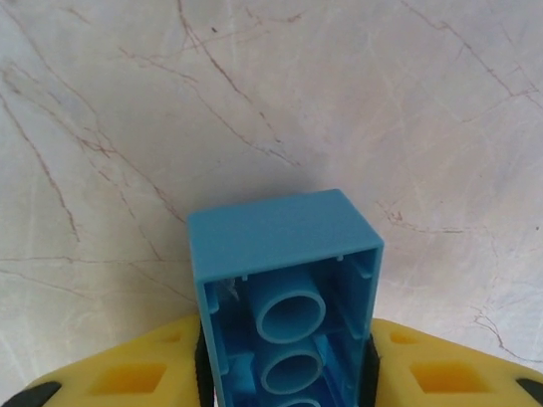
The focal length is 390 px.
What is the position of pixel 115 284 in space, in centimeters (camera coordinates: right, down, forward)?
(-3.3, 1.7, 8.3)

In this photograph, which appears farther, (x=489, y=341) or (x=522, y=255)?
(x=489, y=341)

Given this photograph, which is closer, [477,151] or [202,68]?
[202,68]

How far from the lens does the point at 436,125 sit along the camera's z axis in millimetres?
87

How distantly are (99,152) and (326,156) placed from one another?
4.4 centimetres

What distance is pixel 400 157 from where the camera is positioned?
0.290 ft

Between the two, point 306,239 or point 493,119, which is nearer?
point 306,239

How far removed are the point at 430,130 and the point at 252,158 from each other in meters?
0.04

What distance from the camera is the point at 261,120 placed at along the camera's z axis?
0.07 metres

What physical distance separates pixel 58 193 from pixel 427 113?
0.08 m

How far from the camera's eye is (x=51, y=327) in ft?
0.28

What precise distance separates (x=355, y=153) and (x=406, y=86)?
17 mm

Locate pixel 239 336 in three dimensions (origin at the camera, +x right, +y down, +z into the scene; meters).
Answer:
(-0.006, 0.027, 0.081)

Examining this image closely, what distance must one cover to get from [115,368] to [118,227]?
0.03 m

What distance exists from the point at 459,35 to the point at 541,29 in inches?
0.86

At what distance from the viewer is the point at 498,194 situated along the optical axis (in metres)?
0.10

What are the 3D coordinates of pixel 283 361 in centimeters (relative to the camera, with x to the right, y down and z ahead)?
(0.3, 3.4, 8.5)

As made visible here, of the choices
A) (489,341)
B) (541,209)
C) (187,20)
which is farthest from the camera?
(489,341)

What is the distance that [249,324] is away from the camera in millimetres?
81

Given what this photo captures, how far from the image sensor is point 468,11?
0.246ft

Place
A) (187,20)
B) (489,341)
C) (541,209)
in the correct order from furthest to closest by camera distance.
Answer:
(489,341), (541,209), (187,20)

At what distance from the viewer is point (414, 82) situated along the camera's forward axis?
0.261 feet

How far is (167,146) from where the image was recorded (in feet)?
0.23
